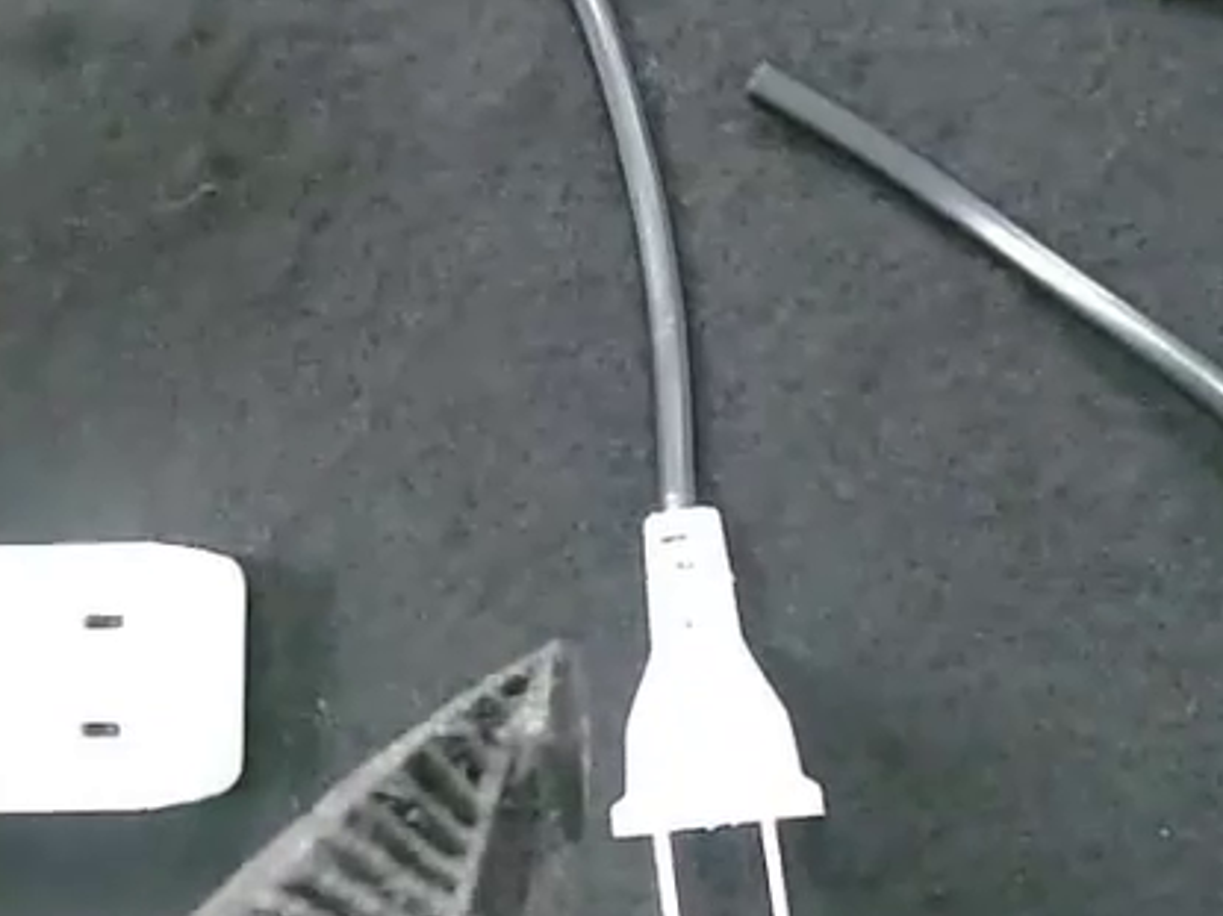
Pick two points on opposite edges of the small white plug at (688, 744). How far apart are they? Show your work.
Real size ≈ 1.9 cm
Edges: (624, 768), (782, 710)
Size in pixels = √((782 - 624)² + (768 - 710)²) = 168 px
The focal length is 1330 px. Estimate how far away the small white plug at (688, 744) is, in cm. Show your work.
Distance from the camera = focal length × real size / size in pixels = 1330 × 1.9 / 168 = 15.0 cm
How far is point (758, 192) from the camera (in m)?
0.170
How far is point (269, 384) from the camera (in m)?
0.171
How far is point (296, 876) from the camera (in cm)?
9.5
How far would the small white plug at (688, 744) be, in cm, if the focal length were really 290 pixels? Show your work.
Distance from the camera = focal length × real size / size in pixels = 290 × 1.9 / 168 = 3.3 cm
